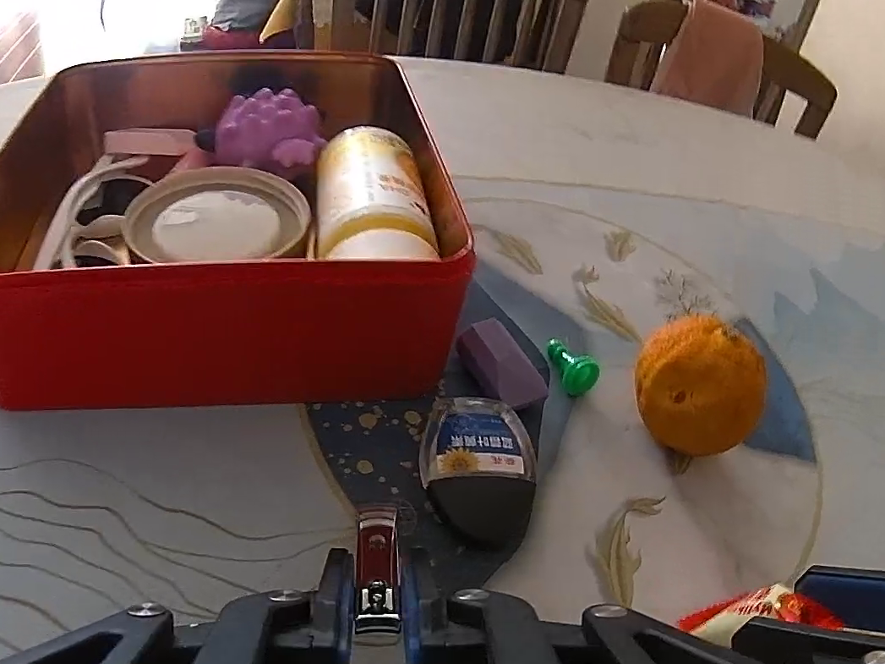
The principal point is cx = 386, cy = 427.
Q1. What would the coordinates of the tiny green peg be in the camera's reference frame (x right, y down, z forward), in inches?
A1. (3.2, -0.6, 9.5)

